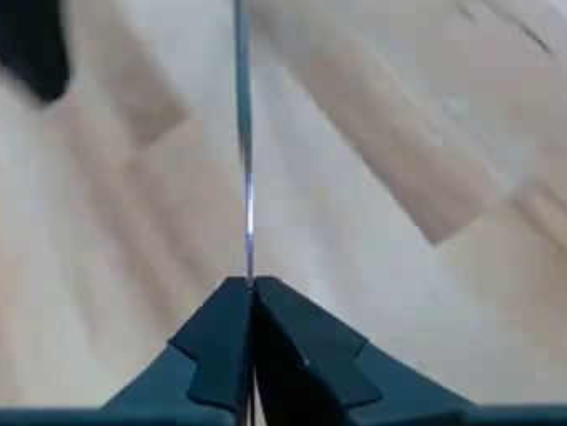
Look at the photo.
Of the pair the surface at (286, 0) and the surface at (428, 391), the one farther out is the surface at (286, 0).
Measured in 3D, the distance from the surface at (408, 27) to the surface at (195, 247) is 13 cm.
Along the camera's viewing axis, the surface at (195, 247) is 23 cm out.
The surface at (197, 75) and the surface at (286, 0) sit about 5 cm from each other.
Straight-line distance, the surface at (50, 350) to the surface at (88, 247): 5 cm.
